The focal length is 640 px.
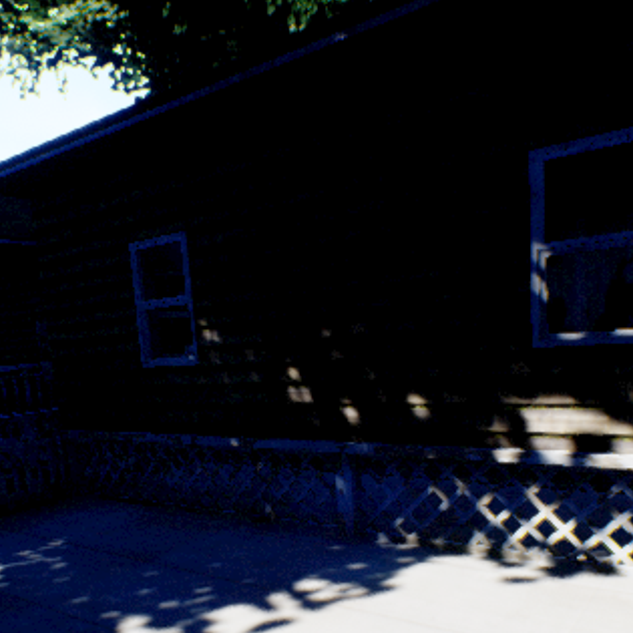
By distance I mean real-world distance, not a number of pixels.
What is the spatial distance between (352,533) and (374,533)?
9.6 inches

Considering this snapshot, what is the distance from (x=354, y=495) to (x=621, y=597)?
273cm

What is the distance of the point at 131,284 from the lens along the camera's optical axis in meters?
8.52

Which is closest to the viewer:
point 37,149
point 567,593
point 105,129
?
point 567,593

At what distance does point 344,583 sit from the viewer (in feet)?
17.8

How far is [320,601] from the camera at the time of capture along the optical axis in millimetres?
5046

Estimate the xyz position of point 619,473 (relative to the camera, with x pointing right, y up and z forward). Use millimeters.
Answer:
(2497, -1338, 5341)

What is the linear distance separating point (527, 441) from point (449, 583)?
1.43 m

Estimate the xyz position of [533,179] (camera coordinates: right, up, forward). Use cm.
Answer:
(175, 103, 571)

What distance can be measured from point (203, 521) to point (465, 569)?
346 centimetres

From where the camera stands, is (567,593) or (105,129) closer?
(567,593)

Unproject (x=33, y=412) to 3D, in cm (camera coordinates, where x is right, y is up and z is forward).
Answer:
(-582, -202, 1267)

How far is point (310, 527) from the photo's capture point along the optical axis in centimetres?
707

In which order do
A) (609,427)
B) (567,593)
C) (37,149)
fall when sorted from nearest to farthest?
(567,593) → (609,427) → (37,149)

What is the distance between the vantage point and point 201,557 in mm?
6310

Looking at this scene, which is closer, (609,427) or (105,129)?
(609,427)

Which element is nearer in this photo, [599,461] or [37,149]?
[599,461]

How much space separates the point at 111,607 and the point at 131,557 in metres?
1.32

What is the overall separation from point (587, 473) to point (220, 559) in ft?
11.7

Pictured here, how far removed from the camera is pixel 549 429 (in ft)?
18.4

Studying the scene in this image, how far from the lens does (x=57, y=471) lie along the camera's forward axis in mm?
9298

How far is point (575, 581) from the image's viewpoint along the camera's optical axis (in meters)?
5.22

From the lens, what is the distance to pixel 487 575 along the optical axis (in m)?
5.45
